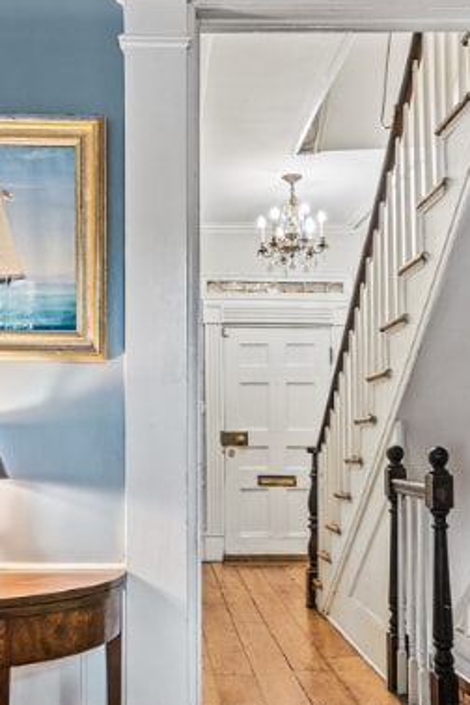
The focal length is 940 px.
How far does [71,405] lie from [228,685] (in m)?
2.15

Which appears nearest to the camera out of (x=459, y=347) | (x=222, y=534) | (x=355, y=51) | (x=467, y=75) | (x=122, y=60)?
(x=122, y=60)

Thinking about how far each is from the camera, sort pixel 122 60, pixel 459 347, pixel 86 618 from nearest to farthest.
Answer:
1. pixel 86 618
2. pixel 122 60
3. pixel 459 347

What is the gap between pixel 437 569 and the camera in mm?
3293

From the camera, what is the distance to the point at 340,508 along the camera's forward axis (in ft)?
16.5

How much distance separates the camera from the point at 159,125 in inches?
85.7

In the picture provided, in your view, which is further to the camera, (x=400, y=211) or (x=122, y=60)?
(x=400, y=211)

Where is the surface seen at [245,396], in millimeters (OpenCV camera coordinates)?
(78, 368, 7674)

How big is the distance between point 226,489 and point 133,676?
18.0ft

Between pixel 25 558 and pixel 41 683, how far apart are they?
0.29 meters

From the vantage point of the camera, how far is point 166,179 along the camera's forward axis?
2169mm

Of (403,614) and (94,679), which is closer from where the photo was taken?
(94,679)

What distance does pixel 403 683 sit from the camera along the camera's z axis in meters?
3.74

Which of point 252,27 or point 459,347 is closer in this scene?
point 252,27

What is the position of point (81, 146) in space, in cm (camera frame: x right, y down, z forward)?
(-35, -46, 216)

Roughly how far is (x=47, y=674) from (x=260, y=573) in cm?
503

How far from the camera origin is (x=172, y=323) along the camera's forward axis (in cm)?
213

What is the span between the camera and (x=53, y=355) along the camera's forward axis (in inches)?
83.4

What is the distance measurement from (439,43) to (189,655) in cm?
218

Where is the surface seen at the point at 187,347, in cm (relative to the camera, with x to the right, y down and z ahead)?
(-11, -1, 215)

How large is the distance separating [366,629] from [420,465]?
1.02 m

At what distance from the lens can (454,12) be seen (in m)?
2.29

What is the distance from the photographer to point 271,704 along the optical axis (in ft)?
11.7
